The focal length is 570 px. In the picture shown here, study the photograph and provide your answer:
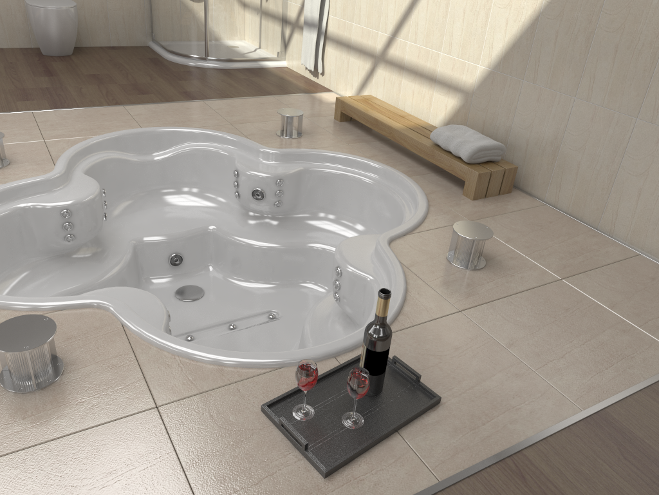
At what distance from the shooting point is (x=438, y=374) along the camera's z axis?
63.3 inches

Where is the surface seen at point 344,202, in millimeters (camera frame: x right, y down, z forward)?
(81, -240, 3064)

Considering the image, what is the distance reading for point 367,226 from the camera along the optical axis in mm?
3028

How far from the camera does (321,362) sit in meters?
1.61

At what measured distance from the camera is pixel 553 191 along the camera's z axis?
2.70m

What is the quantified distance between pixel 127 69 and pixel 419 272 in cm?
316

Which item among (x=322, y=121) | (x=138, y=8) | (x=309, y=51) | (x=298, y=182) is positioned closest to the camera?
(x=298, y=182)

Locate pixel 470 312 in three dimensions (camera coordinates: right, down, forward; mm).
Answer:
(464, 214, 1885)

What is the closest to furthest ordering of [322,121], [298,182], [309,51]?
[298,182]
[322,121]
[309,51]

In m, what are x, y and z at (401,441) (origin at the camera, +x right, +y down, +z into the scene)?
(0.17, 0.47, 1.38)

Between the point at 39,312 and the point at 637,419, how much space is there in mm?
1706

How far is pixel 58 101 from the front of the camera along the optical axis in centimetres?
343

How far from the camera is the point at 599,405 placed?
5.09ft

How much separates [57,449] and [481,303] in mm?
1329

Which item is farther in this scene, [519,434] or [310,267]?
[310,267]

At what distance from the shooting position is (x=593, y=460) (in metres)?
1.38

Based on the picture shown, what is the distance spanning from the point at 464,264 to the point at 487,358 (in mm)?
530

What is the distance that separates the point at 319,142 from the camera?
10.5ft

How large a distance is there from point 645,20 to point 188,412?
2.16 meters

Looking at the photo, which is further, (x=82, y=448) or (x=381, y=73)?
(x=381, y=73)

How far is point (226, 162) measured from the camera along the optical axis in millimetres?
3123

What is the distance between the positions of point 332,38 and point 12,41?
8.32ft

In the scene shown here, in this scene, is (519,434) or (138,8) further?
(138,8)
